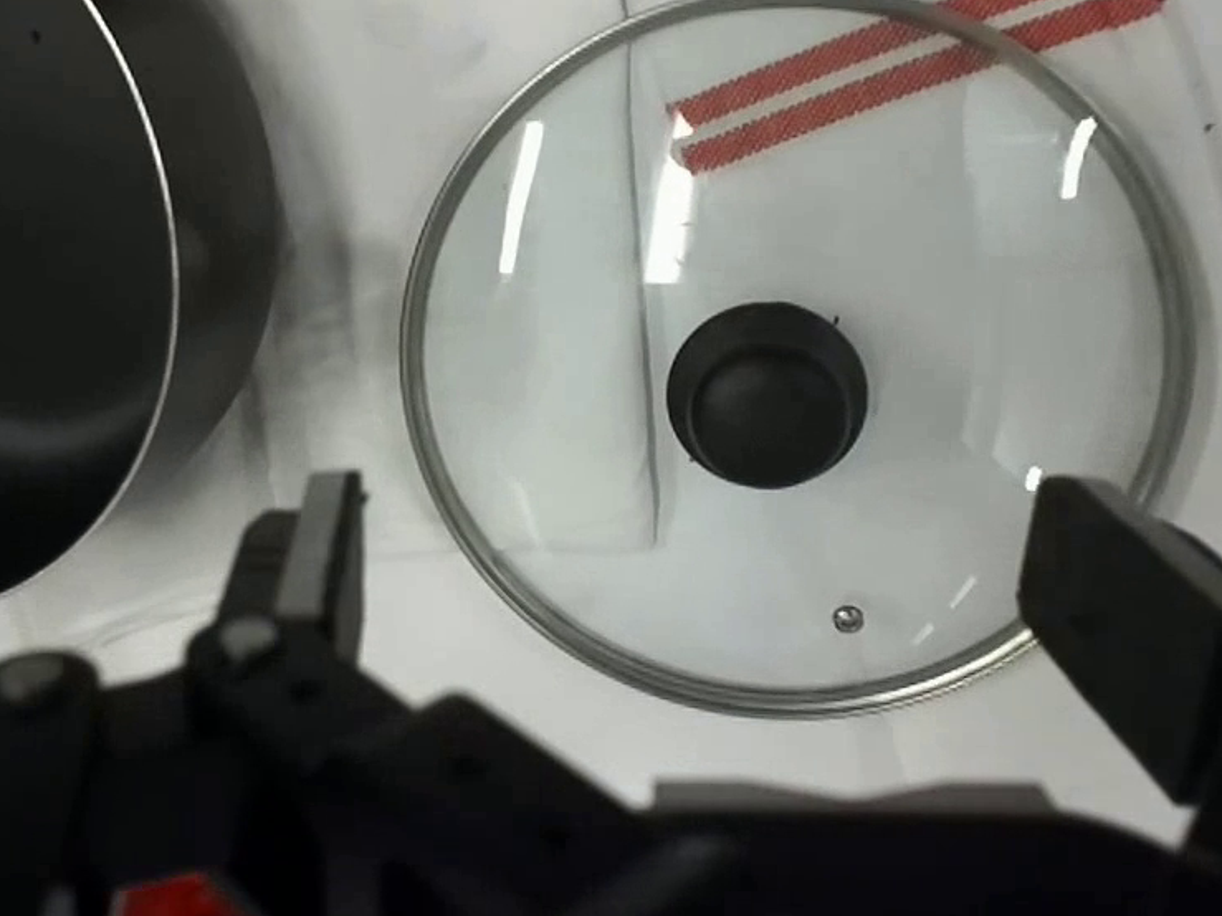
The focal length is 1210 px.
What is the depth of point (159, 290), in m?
0.446
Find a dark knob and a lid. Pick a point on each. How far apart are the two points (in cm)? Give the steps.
Dark knob: at (764, 386), depth ≈ 35.6 cm
Lid: at (801, 306), depth ≈ 37.9 cm
Difference in the image plane ≈ 3.0 cm
Depth difference = 37.9 - 35.6 = 2.3 cm
Straight-line distance = √(difference in the image plane² + depth difference²) = √(3.0² + 2.3²) = 3.8 cm
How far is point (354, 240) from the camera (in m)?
0.427
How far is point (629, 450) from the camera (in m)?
0.425
